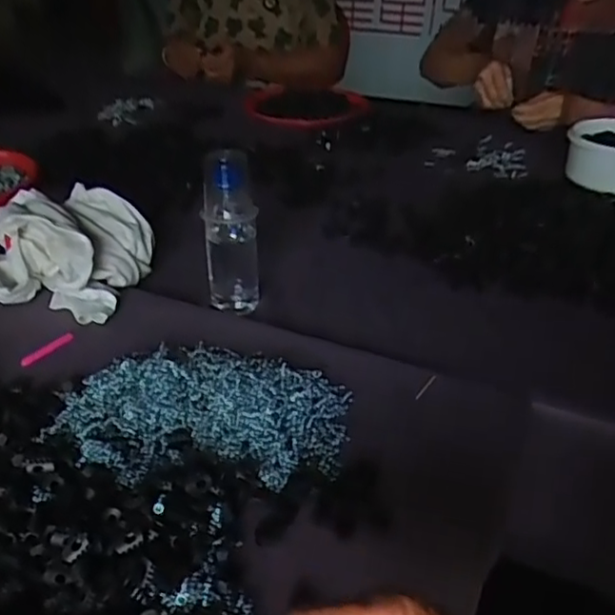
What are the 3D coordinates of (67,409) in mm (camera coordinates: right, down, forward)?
(-221, 94, 586)

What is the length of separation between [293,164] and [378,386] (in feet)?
2.266

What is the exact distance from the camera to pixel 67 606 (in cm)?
40.5

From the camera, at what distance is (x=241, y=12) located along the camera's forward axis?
5.726 feet

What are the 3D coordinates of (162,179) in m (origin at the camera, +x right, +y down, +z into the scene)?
(-0.250, -0.216, 1.146)

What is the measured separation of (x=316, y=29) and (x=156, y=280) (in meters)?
1.110

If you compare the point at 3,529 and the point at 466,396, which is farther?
the point at 466,396

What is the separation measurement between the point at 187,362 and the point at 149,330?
9.6 centimetres

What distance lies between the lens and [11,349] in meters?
0.678

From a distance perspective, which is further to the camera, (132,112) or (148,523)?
(132,112)

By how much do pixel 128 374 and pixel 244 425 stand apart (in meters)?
0.132

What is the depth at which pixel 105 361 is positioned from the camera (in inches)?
26.83

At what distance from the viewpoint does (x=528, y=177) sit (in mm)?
1147

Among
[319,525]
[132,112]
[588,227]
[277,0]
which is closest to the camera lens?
[319,525]

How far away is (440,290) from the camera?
0.874 metres

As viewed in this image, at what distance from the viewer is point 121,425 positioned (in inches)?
22.56

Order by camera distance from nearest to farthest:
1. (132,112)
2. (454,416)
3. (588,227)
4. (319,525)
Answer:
(319,525)
(454,416)
(588,227)
(132,112)

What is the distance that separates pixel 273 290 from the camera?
0.850m

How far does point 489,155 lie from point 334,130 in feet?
0.949

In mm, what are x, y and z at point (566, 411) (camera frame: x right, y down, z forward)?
(257, 105, 653)

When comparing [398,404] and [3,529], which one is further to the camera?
[398,404]

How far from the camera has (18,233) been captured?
773 mm

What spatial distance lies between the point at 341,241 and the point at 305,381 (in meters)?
0.387
